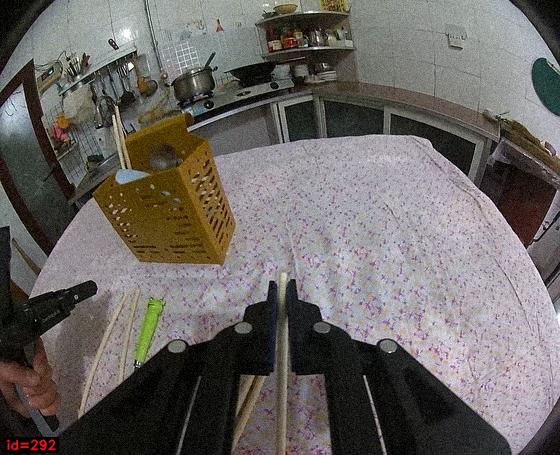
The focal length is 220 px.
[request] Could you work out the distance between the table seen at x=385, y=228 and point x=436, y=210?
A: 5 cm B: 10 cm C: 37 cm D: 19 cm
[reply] B
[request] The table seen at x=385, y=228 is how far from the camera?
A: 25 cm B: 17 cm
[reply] A
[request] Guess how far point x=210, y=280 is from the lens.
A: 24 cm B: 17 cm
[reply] A
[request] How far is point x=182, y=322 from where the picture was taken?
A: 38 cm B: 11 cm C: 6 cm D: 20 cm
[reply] D
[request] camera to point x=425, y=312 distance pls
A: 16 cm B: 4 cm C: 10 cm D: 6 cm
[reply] A
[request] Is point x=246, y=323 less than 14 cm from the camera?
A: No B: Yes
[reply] B
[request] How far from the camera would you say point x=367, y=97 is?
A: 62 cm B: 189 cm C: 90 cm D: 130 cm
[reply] C
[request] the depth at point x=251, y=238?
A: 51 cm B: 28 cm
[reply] B
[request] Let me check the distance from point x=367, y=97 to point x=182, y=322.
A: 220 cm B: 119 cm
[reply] B
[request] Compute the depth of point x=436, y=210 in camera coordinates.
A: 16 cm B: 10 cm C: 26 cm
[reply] C
